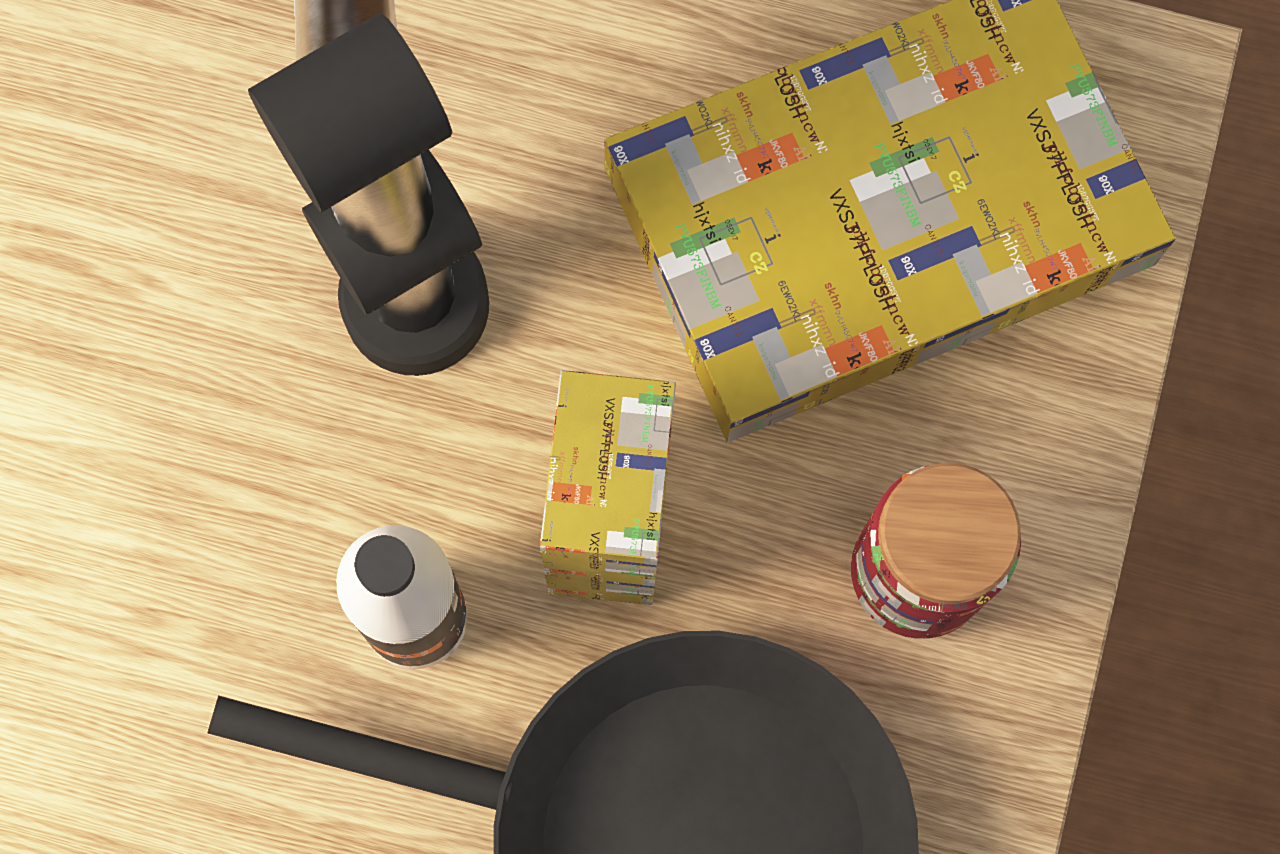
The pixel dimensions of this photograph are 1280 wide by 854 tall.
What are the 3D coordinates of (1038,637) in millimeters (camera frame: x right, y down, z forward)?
(237, 125, 1364)

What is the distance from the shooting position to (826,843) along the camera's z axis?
1.332 metres

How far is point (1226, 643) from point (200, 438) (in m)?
1.062

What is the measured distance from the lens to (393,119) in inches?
42.52

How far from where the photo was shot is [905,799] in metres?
1.299

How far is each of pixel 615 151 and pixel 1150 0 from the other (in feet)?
3.295

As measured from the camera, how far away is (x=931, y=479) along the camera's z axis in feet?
4.085

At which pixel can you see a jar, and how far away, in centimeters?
(936, 550), 123.6 centimeters

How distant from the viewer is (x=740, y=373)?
134.1 cm

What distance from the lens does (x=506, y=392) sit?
4.572 ft

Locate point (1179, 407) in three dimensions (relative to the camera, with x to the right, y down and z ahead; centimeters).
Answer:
(49.7, -1.8, 211.4)

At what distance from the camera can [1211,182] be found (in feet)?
7.097

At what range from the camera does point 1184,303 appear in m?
2.136

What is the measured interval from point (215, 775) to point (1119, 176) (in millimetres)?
641

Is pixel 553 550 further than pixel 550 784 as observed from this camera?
No

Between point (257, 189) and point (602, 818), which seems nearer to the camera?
point (602, 818)

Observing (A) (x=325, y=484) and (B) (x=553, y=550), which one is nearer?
(B) (x=553, y=550)

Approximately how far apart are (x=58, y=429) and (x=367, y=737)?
0.279m
